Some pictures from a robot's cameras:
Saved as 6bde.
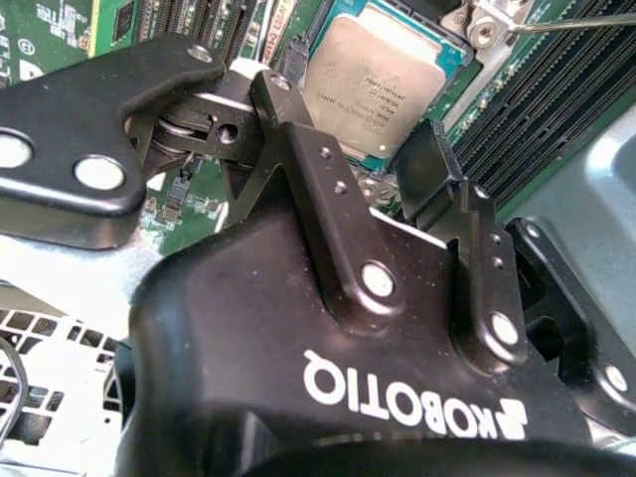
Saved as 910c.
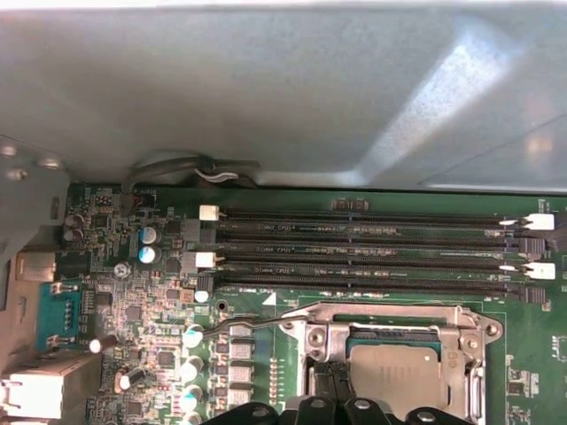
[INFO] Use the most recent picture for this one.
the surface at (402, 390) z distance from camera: 15.3 centimeters
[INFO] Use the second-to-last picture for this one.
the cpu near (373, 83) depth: 13.2 centimeters
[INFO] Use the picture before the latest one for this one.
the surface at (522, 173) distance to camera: 16.3 centimeters
